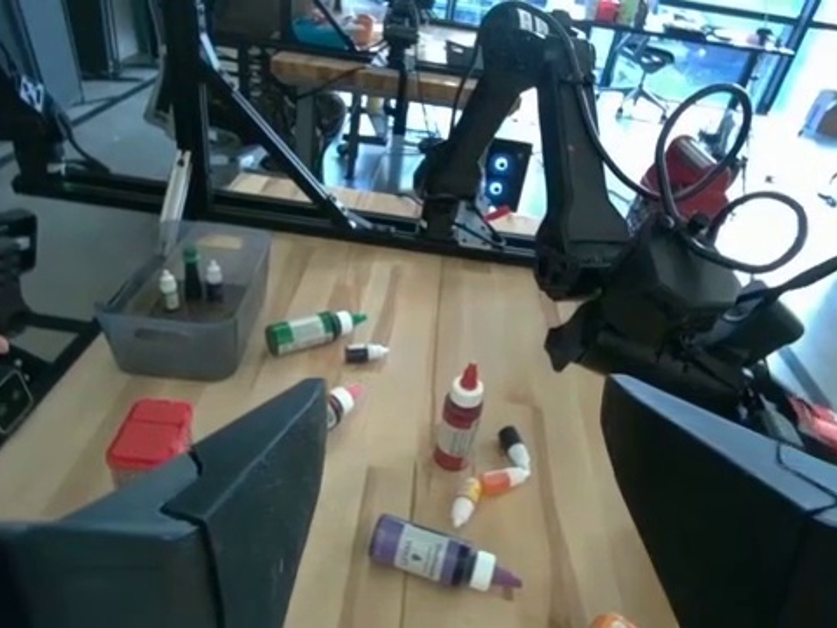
Input: Are my finger tips less than 80 cm off from the red-lidded tin at (154, 435)? True or false?
Output: True.
